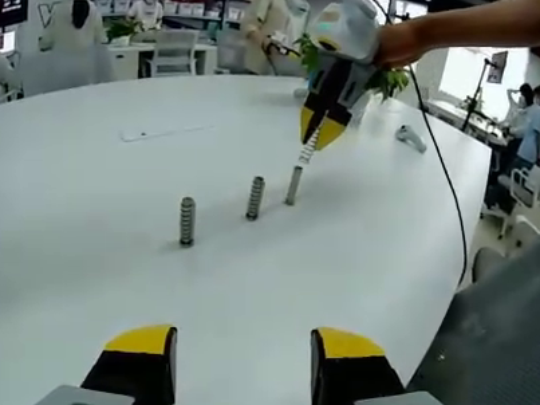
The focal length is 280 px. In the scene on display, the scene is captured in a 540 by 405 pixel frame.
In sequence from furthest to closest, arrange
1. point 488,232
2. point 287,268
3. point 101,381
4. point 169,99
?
point 488,232 > point 169,99 > point 287,268 > point 101,381

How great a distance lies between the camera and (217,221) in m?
0.348

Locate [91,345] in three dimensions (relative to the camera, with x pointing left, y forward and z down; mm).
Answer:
(145, 179, 120)

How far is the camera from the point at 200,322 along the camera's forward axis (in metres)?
0.228

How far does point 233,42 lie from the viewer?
212.9 centimetres

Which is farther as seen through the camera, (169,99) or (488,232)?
(488,232)

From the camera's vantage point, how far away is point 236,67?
2.058 metres

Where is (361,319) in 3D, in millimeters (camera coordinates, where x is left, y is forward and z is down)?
(-94, 262, 119)

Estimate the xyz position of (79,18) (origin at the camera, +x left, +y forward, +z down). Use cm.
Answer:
(146.1, 149.3, -145.9)

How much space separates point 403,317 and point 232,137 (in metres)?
0.471

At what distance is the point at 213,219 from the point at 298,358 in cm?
20.1

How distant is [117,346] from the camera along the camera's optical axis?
78 millimetres

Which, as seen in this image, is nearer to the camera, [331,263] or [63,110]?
[331,263]

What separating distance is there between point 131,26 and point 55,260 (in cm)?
362.4

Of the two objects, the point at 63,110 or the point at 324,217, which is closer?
the point at 324,217

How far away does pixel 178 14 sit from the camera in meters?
4.357

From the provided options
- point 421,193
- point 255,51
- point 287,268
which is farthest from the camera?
point 255,51

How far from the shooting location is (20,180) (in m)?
0.325

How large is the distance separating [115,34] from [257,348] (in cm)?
373.1

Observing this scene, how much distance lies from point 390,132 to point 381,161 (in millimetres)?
364

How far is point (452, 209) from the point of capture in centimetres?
51.3

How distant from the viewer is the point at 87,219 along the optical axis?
29.9 centimetres

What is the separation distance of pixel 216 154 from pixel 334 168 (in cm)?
23.2
